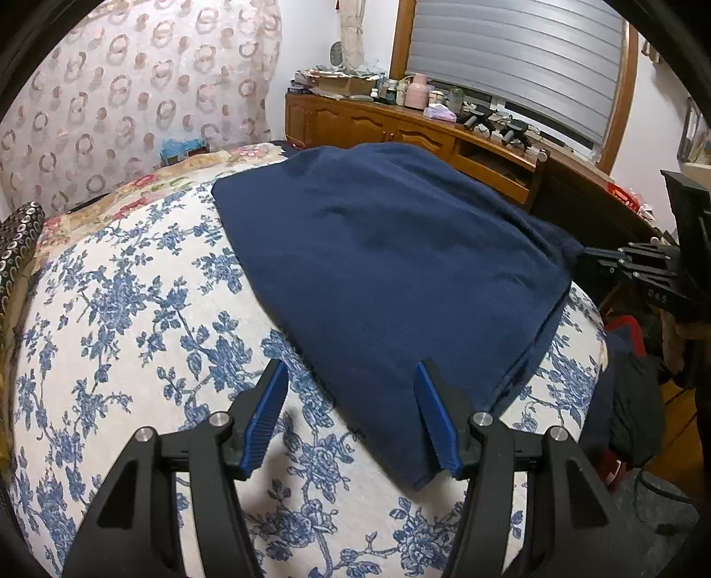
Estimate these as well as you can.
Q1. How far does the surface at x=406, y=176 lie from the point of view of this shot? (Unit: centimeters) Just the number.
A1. 24.6

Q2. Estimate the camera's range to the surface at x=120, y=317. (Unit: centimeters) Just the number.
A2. 15.3

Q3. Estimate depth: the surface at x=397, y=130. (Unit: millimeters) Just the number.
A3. 1203

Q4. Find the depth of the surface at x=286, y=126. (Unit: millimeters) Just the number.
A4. 1889

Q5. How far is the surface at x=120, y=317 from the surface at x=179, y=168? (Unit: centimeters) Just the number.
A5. 121.5

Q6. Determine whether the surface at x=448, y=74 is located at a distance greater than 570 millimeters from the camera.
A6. yes

